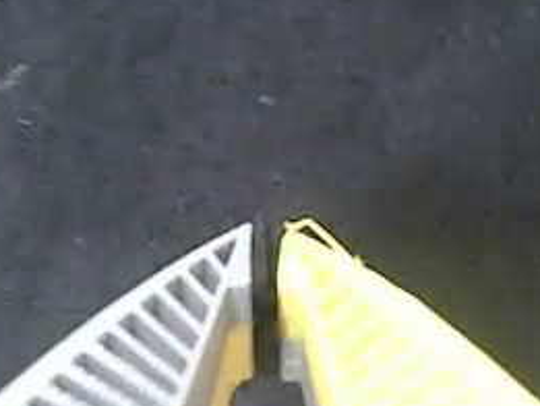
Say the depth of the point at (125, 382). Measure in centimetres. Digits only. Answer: 10.0
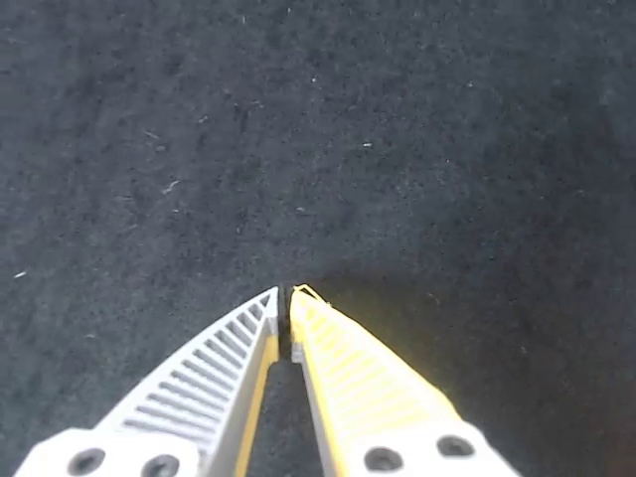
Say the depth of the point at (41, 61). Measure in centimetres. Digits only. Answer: 14.2
